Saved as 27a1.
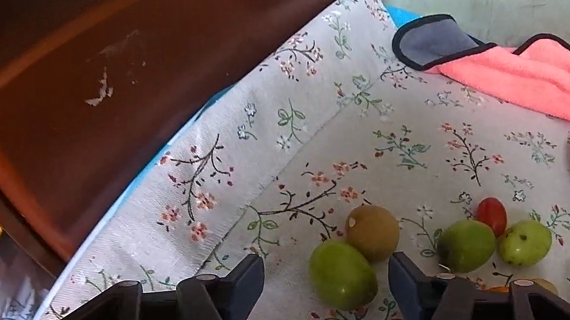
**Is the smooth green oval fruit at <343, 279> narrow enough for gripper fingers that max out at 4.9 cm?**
Yep

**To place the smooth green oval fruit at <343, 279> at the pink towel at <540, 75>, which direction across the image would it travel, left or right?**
right

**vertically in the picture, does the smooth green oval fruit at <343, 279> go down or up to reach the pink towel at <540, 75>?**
up

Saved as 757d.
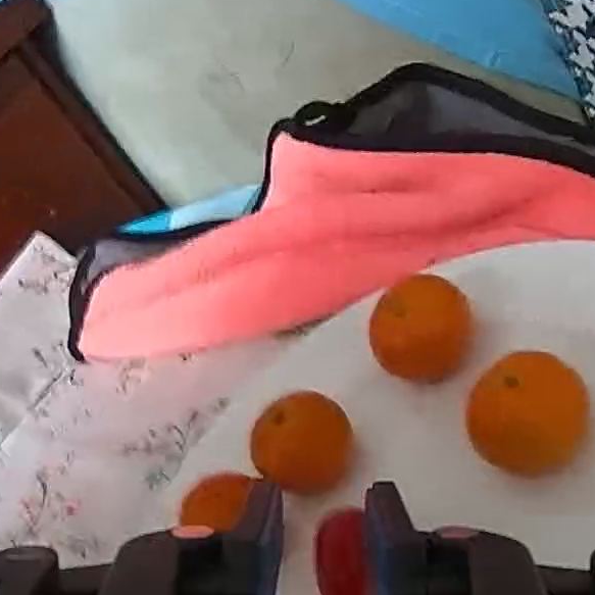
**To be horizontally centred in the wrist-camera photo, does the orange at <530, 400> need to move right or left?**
left

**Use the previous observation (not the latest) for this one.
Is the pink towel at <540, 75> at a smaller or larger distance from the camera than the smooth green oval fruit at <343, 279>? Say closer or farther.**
farther

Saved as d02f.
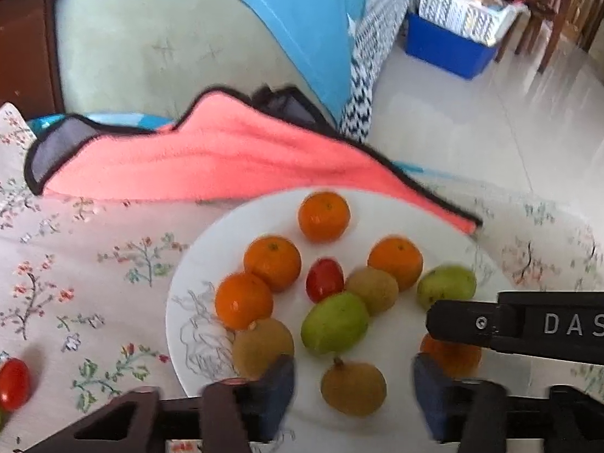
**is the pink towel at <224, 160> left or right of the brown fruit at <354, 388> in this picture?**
left

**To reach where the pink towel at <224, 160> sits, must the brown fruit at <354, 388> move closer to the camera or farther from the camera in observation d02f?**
farther

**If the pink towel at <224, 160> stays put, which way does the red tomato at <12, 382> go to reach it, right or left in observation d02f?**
right

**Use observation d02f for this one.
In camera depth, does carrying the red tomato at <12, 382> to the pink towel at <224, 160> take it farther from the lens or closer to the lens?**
farther

